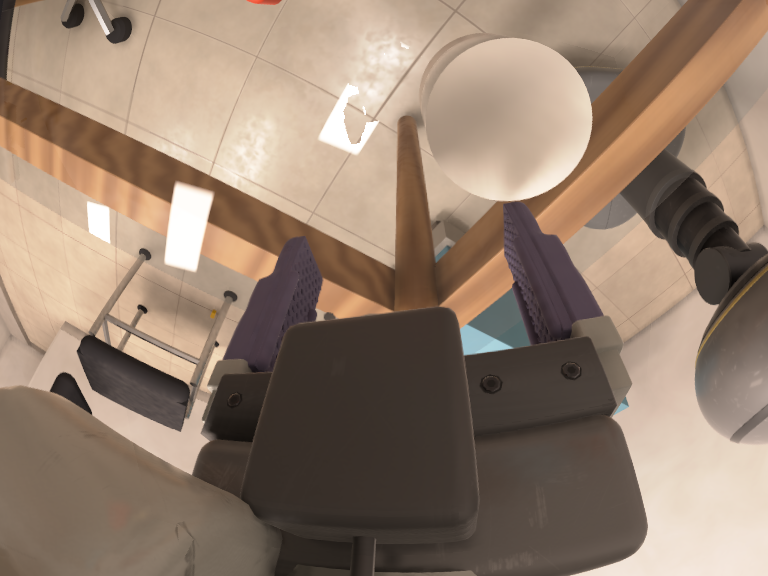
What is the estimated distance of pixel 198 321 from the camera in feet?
5.346

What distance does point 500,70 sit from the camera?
0.426 ft

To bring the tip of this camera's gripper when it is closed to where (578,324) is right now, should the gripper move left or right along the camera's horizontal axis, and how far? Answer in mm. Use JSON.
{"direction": "right", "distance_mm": 42}

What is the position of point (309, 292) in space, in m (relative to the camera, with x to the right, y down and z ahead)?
(-0.034, 0.002, 0.152)

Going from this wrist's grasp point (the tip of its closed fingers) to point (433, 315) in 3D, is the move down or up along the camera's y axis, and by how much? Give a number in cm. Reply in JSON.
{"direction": "down", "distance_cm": 2.5}

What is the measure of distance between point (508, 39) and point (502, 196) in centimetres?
8.6

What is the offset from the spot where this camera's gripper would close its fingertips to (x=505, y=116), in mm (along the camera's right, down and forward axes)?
(49, -64, -11)

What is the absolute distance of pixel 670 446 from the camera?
112.2cm

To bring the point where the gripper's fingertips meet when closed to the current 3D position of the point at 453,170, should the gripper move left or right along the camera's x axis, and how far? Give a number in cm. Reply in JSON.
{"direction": "right", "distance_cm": 2.6}

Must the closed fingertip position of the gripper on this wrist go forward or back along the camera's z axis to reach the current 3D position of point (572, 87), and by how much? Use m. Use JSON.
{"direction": "back", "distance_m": 0.027}

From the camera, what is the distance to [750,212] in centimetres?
94.4

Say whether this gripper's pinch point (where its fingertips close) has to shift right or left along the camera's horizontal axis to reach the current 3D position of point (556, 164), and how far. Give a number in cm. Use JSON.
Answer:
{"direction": "right", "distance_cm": 8.3}

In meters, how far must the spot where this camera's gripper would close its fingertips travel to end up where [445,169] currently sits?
0.048

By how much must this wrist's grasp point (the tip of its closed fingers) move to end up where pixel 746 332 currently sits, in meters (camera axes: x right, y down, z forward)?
(0.397, 0.071, 0.068)

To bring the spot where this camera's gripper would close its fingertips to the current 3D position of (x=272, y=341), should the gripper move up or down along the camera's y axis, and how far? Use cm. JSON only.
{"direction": "down", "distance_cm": 3.8}

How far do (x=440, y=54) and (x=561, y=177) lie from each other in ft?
0.320

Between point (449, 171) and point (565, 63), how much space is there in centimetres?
8.5

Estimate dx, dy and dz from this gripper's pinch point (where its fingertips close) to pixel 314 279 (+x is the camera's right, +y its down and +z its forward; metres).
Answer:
(-0.044, 0.017, 0.004)

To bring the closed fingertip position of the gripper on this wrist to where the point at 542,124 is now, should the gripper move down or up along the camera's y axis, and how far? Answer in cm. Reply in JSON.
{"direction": "up", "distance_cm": 6.2}

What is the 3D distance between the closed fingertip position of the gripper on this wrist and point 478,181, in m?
0.057
